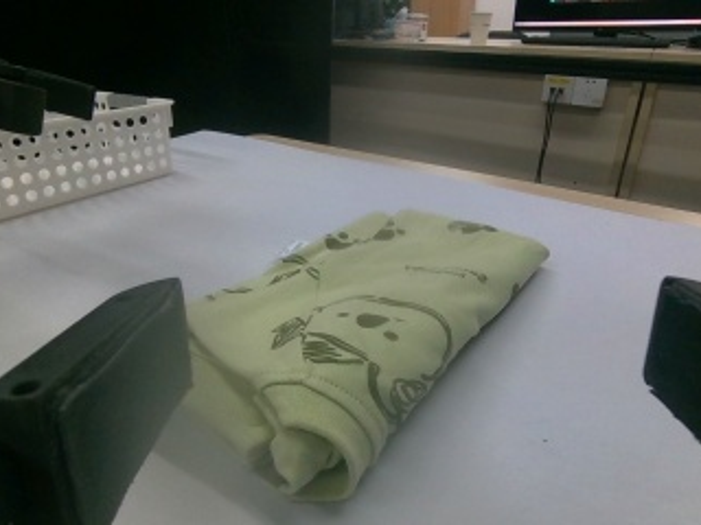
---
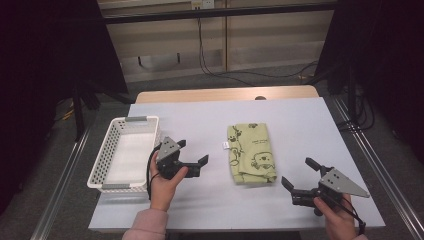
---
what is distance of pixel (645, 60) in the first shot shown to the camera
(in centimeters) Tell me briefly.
Its depth is about 118 cm.
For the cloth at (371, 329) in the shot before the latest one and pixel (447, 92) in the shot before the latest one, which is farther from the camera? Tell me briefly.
Pixel (447, 92) in the shot before the latest one sits farther back.
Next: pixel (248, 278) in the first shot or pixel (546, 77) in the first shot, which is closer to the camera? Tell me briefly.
Pixel (248, 278) in the first shot, I think.
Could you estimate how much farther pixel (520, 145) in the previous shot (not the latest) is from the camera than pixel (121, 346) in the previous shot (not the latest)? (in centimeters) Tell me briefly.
It's 140 cm farther away.
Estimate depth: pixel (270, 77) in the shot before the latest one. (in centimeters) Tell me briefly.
It's roughly 132 cm from the lens.
